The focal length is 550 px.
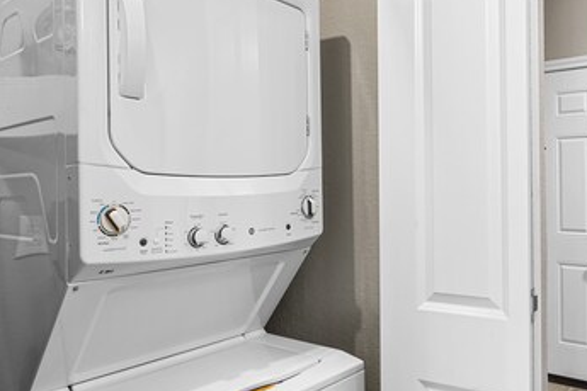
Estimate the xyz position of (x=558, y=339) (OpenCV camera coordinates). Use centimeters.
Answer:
(172, 93, 335)

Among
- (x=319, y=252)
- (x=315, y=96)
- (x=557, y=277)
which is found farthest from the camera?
(x=557, y=277)

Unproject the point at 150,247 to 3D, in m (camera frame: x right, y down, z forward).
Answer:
(-0.29, 0.11, 1.19)

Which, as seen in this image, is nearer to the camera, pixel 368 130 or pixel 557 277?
pixel 368 130

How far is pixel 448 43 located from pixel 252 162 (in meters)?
0.59

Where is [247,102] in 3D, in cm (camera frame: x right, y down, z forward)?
(-11, -23, 138)

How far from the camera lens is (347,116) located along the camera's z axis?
176 centimetres

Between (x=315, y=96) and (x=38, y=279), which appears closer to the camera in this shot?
(x=38, y=279)

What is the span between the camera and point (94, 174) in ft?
3.62

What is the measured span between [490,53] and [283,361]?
98cm

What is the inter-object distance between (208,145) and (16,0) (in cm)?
53

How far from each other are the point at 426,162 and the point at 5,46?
1049mm

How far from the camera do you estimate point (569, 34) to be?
3231 millimetres

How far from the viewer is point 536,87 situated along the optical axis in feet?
4.79

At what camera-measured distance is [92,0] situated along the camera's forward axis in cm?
110

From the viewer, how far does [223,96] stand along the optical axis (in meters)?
1.33

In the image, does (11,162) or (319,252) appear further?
(319,252)

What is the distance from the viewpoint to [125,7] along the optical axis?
114 cm

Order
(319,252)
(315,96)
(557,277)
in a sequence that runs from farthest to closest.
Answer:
1. (557,277)
2. (319,252)
3. (315,96)

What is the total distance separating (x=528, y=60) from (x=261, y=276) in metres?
0.91

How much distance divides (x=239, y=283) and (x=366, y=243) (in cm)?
44

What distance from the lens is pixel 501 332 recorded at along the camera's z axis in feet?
4.27

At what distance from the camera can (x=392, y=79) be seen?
1489 mm
